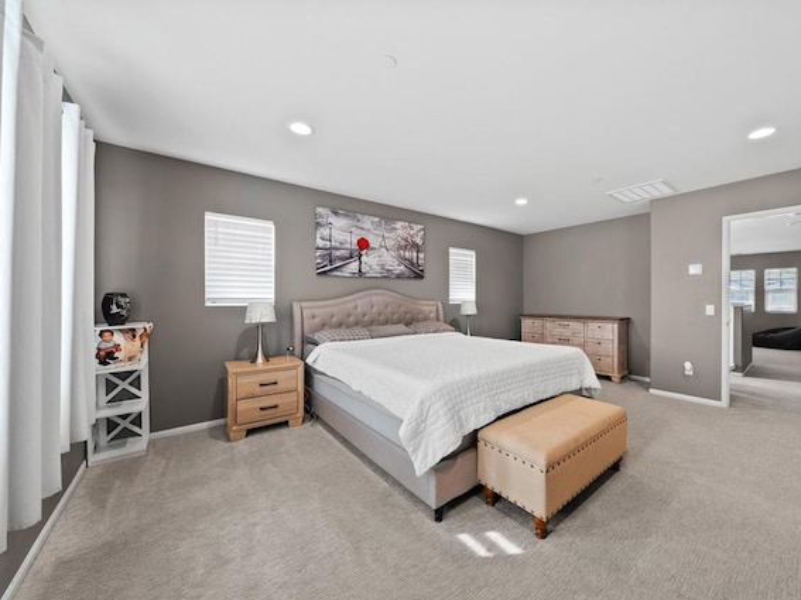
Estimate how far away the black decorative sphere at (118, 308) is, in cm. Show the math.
Opposite edges: (115, 292), (115, 325)
Actual size ≈ 28.0 cm
Size in pixels = 325 − 292 = 33 px
Focal length ≈ 330 px
Distance from the camera = focal length × actual size / size in pixels = 330 × 28.0 / 33 = 280.0 cm
